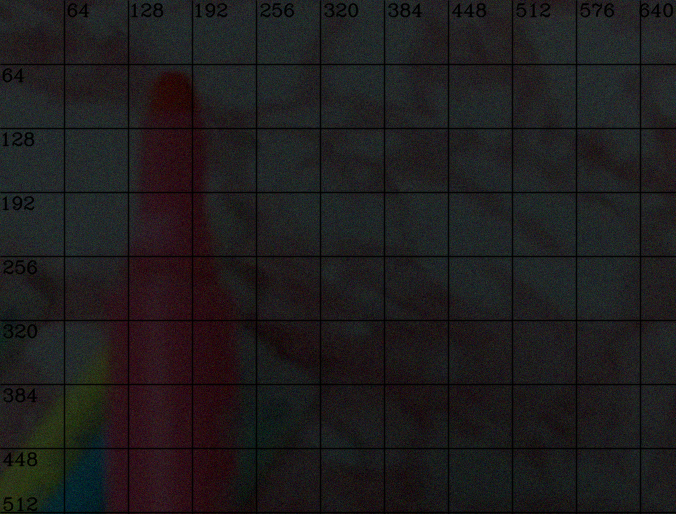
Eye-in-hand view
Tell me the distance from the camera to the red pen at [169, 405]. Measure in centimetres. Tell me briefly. Maybe 6.8cm.
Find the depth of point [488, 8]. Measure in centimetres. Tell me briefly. 25.7cm, roughly.
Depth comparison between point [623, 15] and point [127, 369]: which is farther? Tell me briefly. point [623, 15]
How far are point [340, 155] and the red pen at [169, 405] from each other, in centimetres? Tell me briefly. Roughly 16.7cm in a straight line.
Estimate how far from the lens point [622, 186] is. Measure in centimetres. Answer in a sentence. Point [622, 186] sits about 22.7cm away.
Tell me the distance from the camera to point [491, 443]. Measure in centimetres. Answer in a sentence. It's about 19.1cm away.
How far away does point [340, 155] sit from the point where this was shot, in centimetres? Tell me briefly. Roughly 22.7cm from the viewpoint.
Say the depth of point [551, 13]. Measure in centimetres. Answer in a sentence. I'd say 25.8cm.
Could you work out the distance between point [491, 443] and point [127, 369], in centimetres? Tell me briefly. Roughly 14.7cm.
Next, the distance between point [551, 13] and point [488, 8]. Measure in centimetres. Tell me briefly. Looks like 2.9cm.
